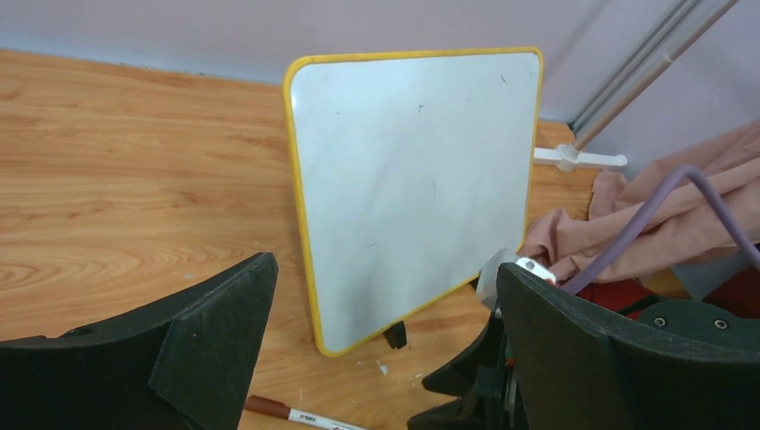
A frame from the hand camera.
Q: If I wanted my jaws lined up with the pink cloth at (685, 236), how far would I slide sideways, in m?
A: 0.328 meters to the right.
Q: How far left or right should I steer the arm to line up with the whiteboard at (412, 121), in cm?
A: 2.1 centimeters to the right.
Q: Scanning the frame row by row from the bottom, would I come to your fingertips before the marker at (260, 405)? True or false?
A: False.
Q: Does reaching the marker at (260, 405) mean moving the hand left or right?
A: Left.
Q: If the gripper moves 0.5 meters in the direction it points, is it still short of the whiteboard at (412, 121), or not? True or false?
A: False.
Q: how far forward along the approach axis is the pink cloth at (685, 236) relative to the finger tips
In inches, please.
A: 7.1 inches.
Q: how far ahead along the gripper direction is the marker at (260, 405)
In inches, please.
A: 0.5 inches.
